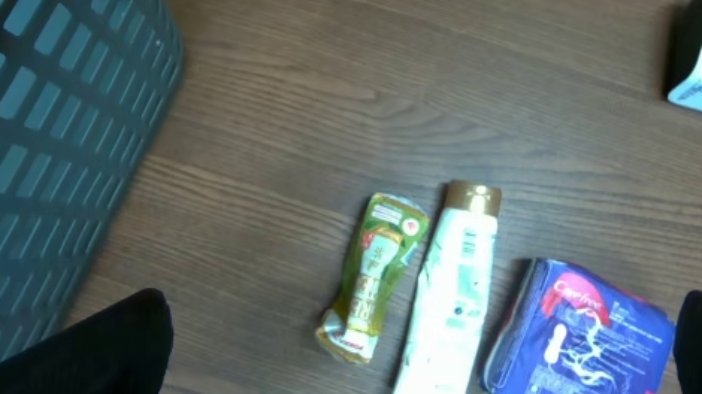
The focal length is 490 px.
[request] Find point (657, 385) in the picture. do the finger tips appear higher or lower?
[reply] higher
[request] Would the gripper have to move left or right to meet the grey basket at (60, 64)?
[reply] left
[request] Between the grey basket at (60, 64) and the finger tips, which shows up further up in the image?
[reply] the grey basket at (60, 64)
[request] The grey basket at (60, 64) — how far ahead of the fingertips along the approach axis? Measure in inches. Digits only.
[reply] 7.1
